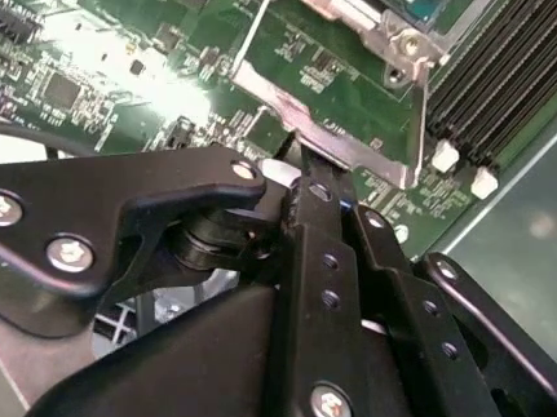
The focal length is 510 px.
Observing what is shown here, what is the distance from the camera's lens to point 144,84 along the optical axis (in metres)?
0.19

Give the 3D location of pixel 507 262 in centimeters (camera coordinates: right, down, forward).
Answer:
(8.5, 2.0, 19.0)

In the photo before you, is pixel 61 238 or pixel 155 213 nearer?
pixel 61 238

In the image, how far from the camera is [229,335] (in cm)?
7.9

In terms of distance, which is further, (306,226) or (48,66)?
(48,66)

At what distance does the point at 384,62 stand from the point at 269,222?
0.332 feet

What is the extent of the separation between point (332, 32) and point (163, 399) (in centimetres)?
15.2

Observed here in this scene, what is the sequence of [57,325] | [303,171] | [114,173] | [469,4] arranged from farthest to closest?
[469,4], [303,171], [114,173], [57,325]

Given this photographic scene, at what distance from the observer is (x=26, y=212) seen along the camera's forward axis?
2.93 inches

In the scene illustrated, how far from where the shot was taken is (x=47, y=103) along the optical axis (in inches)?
7.62

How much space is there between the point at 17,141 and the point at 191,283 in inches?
5.60

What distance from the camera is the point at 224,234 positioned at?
4.49 inches

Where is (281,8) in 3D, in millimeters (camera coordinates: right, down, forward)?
(1, -71, 179)

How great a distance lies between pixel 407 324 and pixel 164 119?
137 mm

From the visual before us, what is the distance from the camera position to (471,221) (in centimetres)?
21.9

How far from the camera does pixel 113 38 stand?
182mm

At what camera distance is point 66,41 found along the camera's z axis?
0.18 metres

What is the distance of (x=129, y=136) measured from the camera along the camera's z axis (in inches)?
7.91

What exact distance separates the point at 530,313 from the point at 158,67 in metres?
0.16

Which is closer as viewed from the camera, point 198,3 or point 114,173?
point 114,173

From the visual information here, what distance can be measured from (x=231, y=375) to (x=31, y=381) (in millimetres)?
26

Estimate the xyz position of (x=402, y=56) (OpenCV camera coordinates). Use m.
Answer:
(0.045, -0.056, 0.184)

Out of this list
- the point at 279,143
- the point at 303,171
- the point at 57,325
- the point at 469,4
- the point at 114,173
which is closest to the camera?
the point at 57,325
